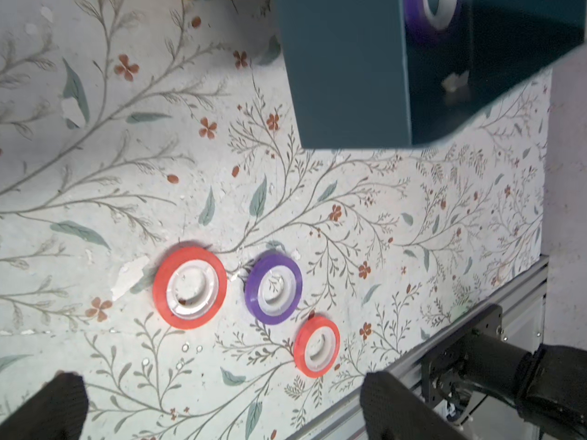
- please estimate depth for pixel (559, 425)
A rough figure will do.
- about 39 cm
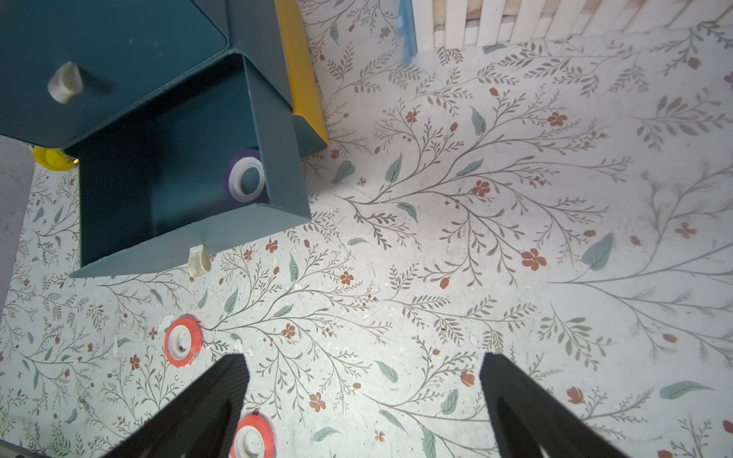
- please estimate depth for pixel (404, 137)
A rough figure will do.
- about 29 cm
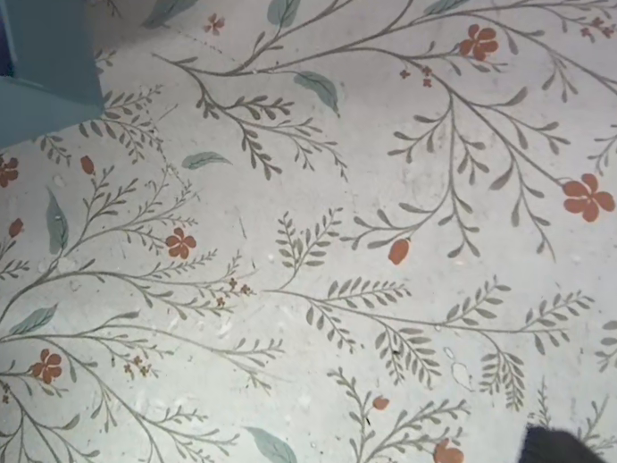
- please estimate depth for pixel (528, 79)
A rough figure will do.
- about 27 cm
